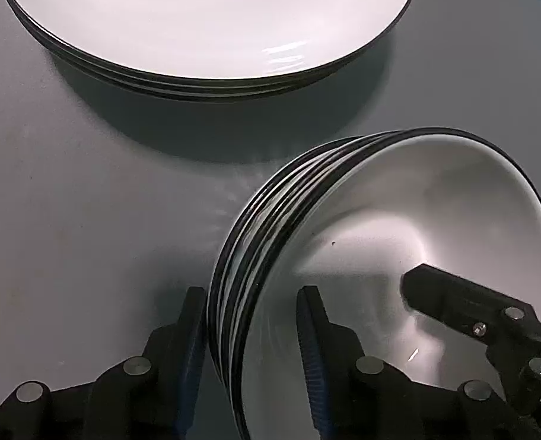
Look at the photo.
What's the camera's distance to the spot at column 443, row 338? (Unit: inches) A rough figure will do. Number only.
5
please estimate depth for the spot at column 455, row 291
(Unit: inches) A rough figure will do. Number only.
4
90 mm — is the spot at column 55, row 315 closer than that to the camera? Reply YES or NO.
NO.
